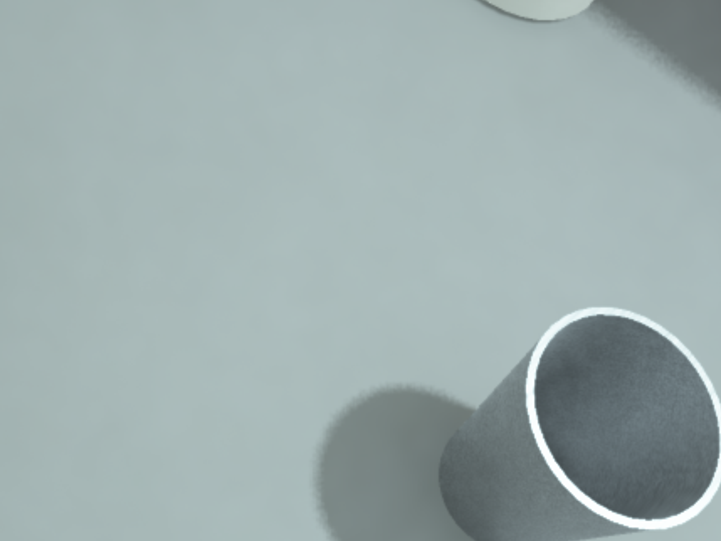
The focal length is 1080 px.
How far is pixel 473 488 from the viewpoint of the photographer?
1.473 ft

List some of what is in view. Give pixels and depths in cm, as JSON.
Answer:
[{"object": "cup", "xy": [597, 430], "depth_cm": 47.5}]

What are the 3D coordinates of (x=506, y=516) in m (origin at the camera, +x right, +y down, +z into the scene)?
(0.058, 0.098, 0.436)

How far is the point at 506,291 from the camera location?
54.1cm

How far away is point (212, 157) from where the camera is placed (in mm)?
514

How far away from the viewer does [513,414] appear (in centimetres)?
40.4

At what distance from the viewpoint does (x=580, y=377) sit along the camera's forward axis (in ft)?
1.518

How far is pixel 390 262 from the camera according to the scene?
0.524 meters

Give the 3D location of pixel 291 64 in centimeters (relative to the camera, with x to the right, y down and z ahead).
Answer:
(-3.5, -10.6, 55.3)

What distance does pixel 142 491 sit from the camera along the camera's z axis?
17.24 inches

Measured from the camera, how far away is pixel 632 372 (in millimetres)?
447

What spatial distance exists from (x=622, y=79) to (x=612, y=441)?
25.1 centimetres
